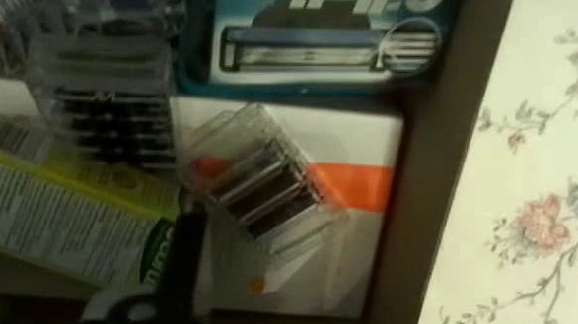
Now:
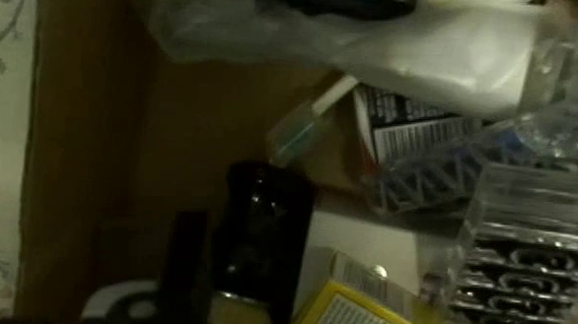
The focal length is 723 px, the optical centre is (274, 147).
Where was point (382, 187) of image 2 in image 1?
[0, 47]
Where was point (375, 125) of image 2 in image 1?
out of view
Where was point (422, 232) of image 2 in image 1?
hidden
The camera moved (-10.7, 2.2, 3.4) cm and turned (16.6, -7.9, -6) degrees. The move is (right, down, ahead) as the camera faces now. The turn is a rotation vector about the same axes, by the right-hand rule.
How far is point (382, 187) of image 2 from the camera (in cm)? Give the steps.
Same point in image 1: (0, 47)
Lens distortion: small
Without the rotation = (0, 47) rotated by (-16.6, 7.9, 6) degrees = (111, 236)
Shift in x = 111 - 382 = -271 px
Pixels from centre = 111 - 274 = -163 px
Depth = (focal length * move right - pixels from centre * move ahead) / shift = (723 * (-10.7) - (-163) * 3.4) / (-271) = (-7736.1 - (-554.2)) / (-271) = -7181.9 / (-271) = 26.5 cm
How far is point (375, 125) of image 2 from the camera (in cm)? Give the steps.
Same point in image 1: out of view, so can't triangulate
Depth by eye ≈ 26.3 cm
